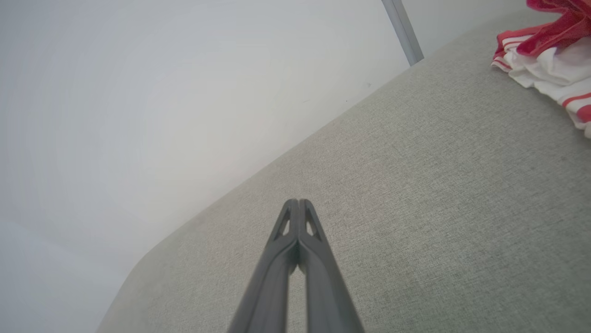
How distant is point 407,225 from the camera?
0.187 metres

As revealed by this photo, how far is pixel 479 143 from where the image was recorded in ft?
0.640

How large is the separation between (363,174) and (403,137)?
6.2 cm

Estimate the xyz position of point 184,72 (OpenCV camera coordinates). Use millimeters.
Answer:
(-254, -216, 527)

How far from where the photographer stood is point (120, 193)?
2.295ft

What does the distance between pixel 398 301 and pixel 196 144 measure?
0.596m

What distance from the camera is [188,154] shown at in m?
0.639

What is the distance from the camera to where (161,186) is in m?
0.689

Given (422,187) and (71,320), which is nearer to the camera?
(422,187)

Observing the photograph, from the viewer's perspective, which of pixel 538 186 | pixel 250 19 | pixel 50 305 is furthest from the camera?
pixel 50 305

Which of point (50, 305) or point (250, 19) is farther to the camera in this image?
point (50, 305)

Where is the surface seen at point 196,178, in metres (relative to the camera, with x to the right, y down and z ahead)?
(-0.291, 0.037, 0.679)

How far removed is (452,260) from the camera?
0.500 ft

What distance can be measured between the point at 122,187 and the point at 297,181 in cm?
63.4

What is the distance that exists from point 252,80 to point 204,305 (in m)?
0.461

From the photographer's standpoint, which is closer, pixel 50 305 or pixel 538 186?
pixel 538 186

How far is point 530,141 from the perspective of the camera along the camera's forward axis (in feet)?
0.550

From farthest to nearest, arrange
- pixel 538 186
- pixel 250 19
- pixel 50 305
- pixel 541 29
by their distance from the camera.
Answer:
pixel 50 305
pixel 250 19
pixel 541 29
pixel 538 186

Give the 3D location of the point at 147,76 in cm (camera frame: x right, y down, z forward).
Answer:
(-34.0, -20.7, 52.4)

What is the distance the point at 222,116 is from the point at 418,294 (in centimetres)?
55.4

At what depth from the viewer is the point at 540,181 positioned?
147 millimetres

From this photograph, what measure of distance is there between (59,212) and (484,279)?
107.9 cm

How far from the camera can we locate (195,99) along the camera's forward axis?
56.1 centimetres
